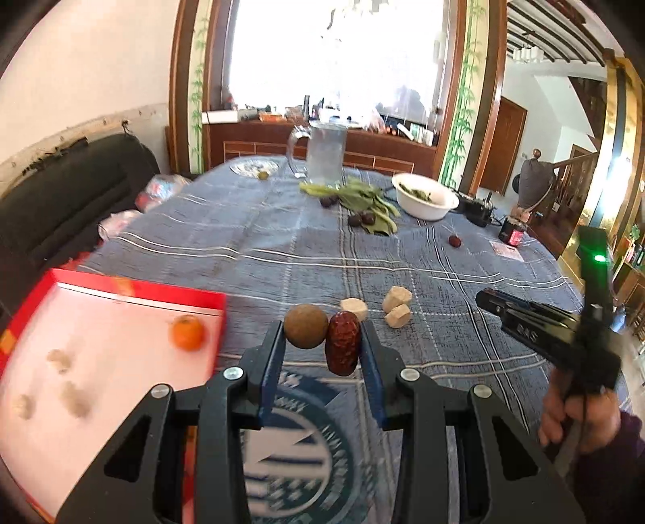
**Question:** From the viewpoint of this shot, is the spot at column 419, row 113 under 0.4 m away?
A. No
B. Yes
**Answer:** A. No

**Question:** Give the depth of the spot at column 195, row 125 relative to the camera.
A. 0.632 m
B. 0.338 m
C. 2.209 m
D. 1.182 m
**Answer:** D. 1.182 m

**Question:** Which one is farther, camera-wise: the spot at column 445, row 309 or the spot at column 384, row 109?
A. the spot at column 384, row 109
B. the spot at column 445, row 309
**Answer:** A. the spot at column 384, row 109

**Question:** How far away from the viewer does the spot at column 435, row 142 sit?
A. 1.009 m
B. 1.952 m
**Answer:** A. 1.009 m

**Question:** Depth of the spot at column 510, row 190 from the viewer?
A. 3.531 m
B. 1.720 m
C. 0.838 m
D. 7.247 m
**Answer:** A. 3.531 m

